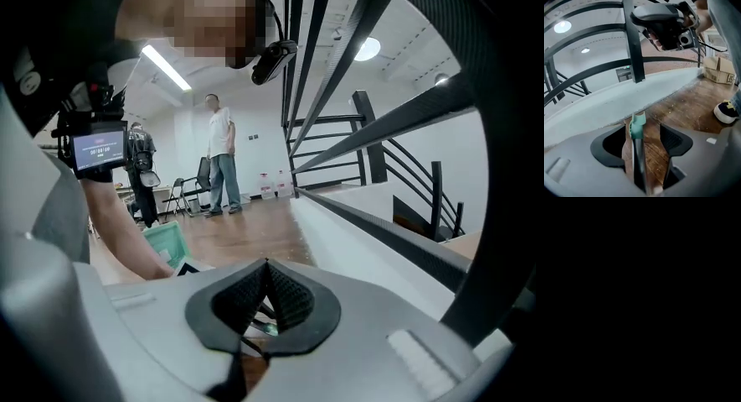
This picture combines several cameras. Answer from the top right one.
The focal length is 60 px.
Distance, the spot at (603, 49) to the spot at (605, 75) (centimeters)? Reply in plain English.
As the crow flies, the spot at (603, 49) to the spot at (605, 75) is 207.7 centimeters.
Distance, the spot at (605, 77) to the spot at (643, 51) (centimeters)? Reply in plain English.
As the crow flies, the spot at (605, 77) to the spot at (643, 51) is 375.3 centimeters.
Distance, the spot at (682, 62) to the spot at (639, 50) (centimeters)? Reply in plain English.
As the crow flies, the spot at (682, 62) to the spot at (639, 50) is 306.8 centimeters.
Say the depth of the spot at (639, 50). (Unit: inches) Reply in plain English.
Along the camera's viewing axis, the spot at (639, 50) is 8.9 inches out.
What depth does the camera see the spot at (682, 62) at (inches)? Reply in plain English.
The spot at (682, 62) is at a depth of 84.3 inches.
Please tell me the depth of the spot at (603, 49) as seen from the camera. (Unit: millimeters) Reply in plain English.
From the viewpoint of this photo, the spot at (603, 49) is 3036 millimeters away.
